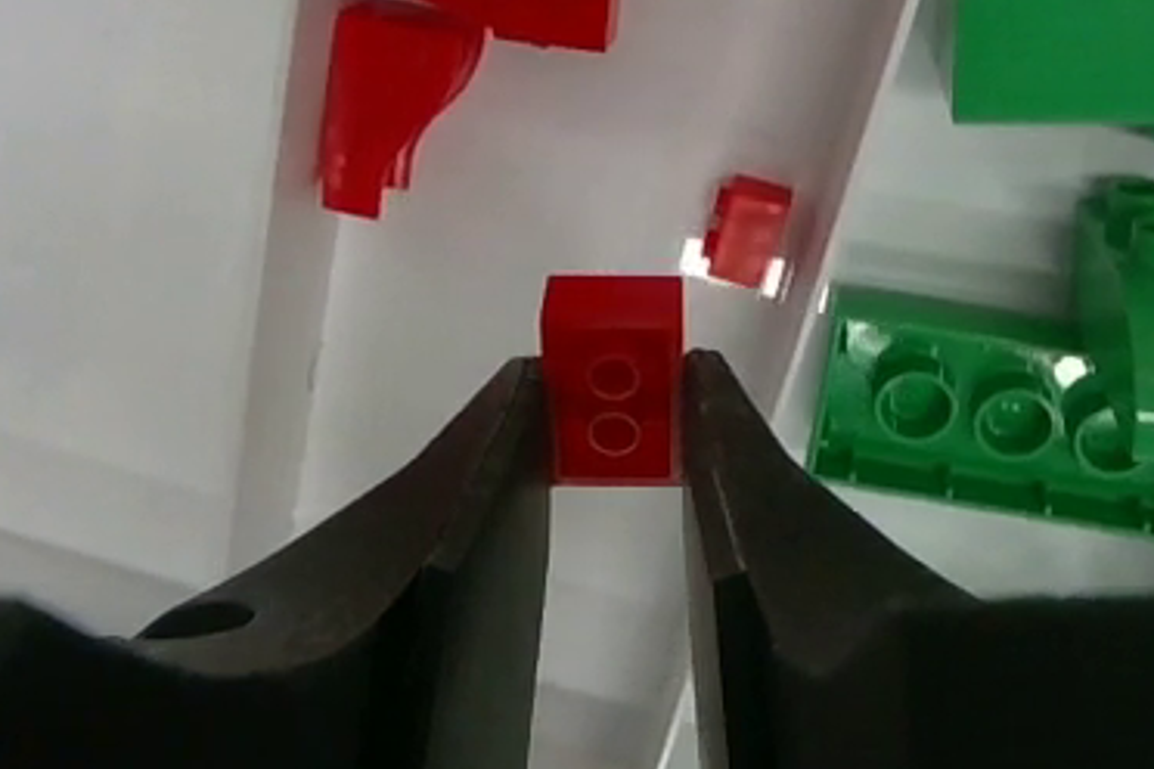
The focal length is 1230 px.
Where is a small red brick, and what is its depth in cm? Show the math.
Location: (612, 370)
Opposite edges: (612, 277), (612, 485)
Apparent size = 485 - 277 = 208 px
Physical size ≈ 2.5 cm
Distance = focal length * physical size / apparent size = 1230 * 2.5 / 208 = 14.8 cm
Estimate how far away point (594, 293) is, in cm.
14.5
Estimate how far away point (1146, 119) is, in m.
0.155
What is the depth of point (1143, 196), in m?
0.178
